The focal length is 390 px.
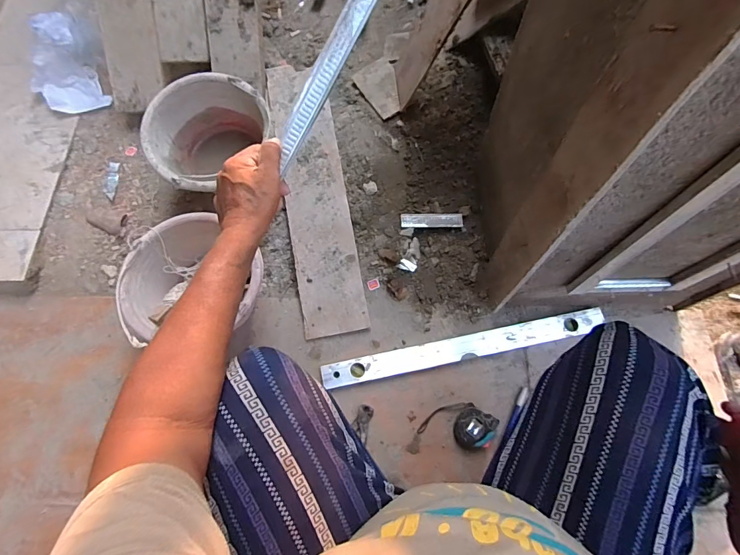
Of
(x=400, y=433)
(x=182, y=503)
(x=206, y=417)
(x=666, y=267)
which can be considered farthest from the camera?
(x=400, y=433)

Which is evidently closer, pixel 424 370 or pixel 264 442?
pixel 264 442

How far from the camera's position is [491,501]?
16.10 inches

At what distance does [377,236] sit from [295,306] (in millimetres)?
235

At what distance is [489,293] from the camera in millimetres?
841

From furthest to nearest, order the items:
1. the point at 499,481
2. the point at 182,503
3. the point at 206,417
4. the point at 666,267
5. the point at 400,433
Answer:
the point at 400,433 → the point at 666,267 → the point at 499,481 → the point at 206,417 → the point at 182,503

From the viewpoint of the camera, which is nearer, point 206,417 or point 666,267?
point 206,417

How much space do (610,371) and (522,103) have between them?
1.398ft

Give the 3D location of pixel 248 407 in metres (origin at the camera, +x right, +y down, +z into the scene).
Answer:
(-0.120, 0.129, 0.391)

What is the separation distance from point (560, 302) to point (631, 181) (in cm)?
45.9

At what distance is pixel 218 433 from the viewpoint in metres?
0.388

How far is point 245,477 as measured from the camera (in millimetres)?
380

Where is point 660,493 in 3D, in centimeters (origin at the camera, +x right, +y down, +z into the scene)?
(28.7, 21.4, 38.9)

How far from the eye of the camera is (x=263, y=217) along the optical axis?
47.5 cm

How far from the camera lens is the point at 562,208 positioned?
19.32 inches

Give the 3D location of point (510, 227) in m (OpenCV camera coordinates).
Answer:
(0.246, -0.087, 0.689)

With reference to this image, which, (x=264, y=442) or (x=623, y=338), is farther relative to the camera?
(x=623, y=338)

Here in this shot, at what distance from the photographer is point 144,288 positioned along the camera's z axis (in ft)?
2.380

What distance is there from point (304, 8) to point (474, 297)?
36.22 inches

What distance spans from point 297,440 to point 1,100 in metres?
1.199

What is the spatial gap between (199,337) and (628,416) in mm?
438

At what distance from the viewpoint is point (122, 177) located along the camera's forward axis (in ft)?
3.061

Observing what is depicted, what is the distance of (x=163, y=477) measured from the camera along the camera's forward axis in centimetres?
27.6
